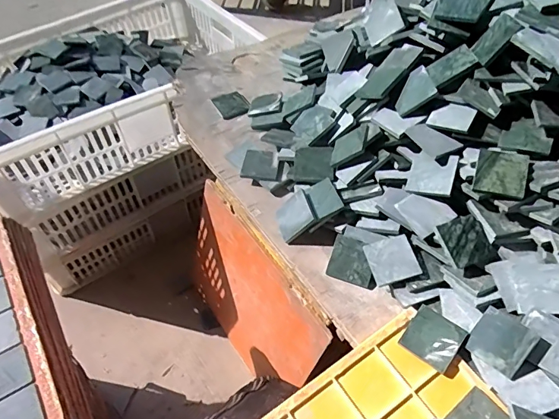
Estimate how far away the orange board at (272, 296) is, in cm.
83.7
